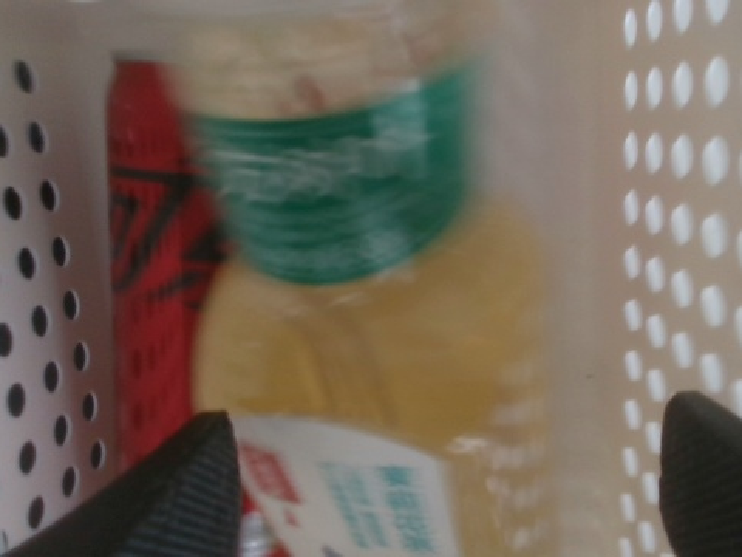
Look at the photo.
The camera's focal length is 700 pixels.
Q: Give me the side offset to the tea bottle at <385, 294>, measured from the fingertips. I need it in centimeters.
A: Left 1.6 cm
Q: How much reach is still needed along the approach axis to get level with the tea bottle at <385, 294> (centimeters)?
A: ~7.4 cm
